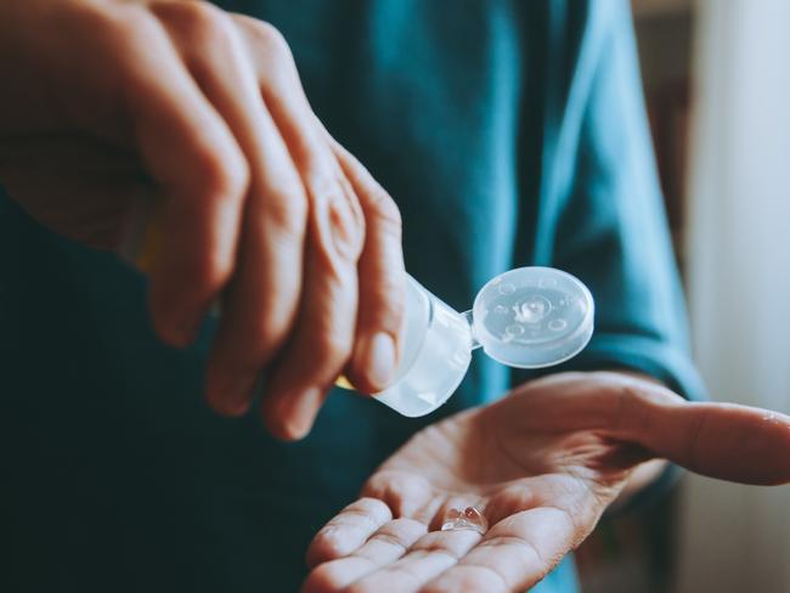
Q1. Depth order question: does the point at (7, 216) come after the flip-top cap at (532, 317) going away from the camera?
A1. yes

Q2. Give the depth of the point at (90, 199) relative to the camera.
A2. 8.4 inches

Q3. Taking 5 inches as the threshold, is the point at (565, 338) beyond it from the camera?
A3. yes

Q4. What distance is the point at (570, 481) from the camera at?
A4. 9.6 inches

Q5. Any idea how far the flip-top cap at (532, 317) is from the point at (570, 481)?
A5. 1.5 inches

